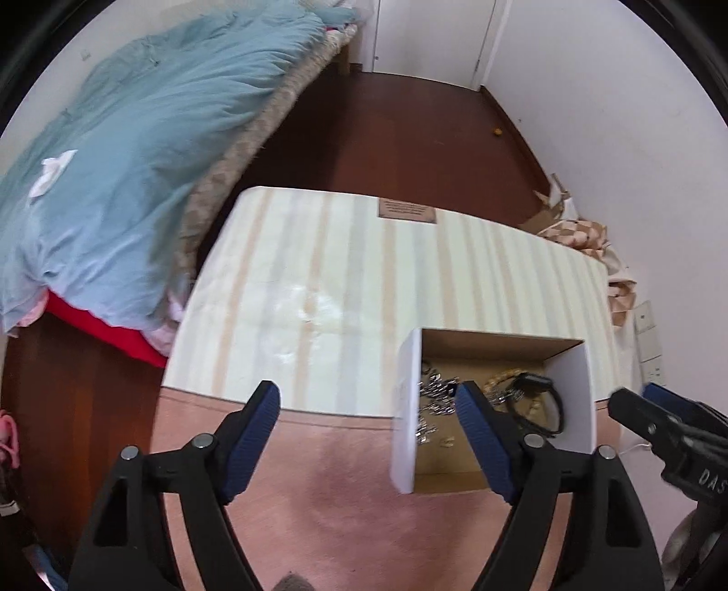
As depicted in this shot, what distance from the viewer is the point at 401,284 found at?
29.6 centimetres

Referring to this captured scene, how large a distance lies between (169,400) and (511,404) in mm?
344

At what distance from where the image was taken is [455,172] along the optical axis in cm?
106.8

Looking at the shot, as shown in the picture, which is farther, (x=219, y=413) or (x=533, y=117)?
(x=533, y=117)

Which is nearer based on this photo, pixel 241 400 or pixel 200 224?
pixel 241 400

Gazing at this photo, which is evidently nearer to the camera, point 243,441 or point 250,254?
point 243,441

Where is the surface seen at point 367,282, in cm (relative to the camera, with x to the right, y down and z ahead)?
(0.2, -2.7, 29.4)

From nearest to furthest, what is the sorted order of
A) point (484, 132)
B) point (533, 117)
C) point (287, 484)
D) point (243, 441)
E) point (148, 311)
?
point (243, 441) → point (287, 484) → point (148, 311) → point (533, 117) → point (484, 132)

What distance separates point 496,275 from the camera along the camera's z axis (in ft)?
1.025

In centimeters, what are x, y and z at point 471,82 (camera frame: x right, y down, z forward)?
(83.7, -179.3, 155.4)

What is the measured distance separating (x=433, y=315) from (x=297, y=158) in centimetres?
104.0

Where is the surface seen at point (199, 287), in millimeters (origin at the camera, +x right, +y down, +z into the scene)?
(-189, -25, 277)

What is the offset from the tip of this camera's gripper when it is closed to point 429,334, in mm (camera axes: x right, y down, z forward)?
(49, -15, 81)

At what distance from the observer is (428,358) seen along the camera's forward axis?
0.858 ft

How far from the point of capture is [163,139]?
0.721 ft

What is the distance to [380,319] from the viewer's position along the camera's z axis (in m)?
0.278

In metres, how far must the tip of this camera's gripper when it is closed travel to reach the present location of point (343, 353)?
0.132

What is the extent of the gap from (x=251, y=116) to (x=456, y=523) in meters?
0.654

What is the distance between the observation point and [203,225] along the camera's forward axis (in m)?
0.371

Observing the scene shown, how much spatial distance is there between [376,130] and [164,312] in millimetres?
1274

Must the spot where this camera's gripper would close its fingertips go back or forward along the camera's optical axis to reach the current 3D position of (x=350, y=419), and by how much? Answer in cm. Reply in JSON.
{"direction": "forward", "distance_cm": 10.6}

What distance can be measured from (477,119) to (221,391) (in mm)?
1896

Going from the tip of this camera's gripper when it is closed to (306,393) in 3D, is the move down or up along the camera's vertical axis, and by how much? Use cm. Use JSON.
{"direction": "down", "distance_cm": 4.3}

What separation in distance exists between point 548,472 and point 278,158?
49.39 inches

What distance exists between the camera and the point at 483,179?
1.076 meters

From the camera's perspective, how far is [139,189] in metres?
0.206

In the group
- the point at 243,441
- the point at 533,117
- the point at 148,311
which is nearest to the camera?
the point at 243,441
